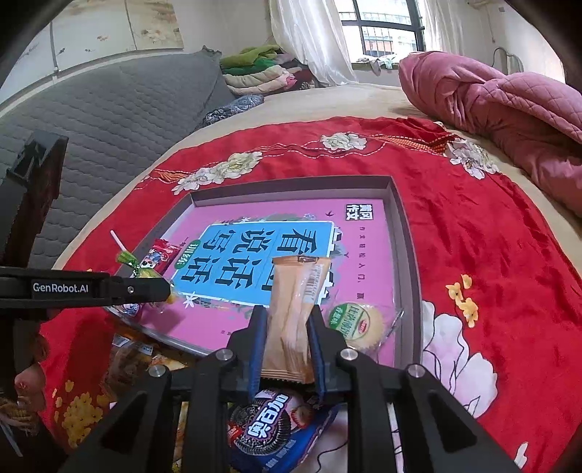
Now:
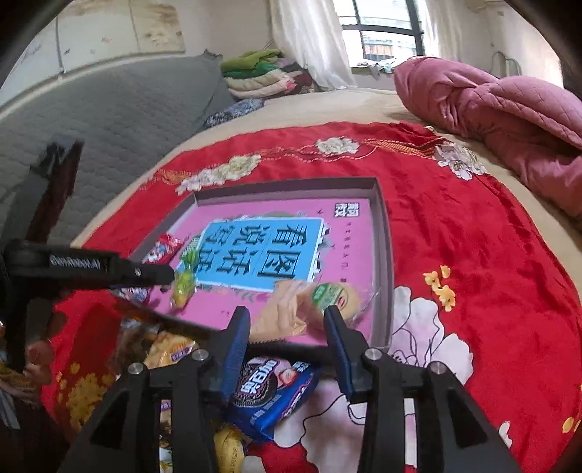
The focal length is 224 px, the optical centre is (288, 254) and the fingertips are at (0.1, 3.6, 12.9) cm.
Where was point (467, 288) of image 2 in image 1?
[490, 300]
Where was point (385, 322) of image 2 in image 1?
[411, 345]
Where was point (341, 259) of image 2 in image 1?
[357, 270]
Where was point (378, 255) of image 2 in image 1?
[397, 265]
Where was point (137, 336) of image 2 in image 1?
[130, 358]
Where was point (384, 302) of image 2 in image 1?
[409, 321]
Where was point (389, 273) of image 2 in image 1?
[414, 287]
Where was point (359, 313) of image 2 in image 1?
[383, 338]
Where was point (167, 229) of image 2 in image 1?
[162, 234]
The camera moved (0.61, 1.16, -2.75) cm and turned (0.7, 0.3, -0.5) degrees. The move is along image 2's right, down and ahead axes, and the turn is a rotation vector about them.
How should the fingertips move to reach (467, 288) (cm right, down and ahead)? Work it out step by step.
Match in image 1: (490, 300)
Lens distortion: too large to triangulate
Estimated depth ≈ 16.2 cm
Right of the camera ≈ 17.2 cm
Down from the camera ≈ 3.2 cm
From the fingertips = (right, down, depth) − fingertips = (17.2, 3.2, 16.2) − (0.1, 3.6, 12.9) = (17.1, -0.4, 3.3) cm
Between the fingers? no
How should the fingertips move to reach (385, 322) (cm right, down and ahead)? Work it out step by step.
Match in image 1: (411, 345)
Lens distortion: too large to triangulate
Estimated depth ≈ 13.3 cm
Right of the camera ≈ 6.3 cm
Down from the camera ≈ 4.5 cm
From the fingertips = (right, down, depth) − fingertips = (6.3, 4.5, 13.3) − (0.1, 3.6, 12.9) = (6.2, 0.9, 0.4) cm
Between the fingers? no
